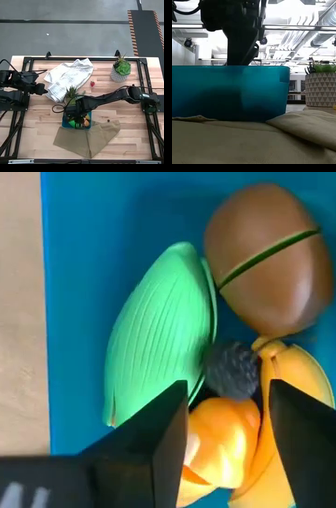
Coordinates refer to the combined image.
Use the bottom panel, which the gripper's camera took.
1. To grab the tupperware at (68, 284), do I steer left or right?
left
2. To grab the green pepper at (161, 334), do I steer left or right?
left
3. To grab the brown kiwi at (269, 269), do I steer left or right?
right
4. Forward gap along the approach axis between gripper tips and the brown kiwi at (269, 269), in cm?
2.7
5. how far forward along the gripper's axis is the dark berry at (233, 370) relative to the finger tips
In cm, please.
2.4
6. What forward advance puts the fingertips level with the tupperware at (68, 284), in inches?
3.2
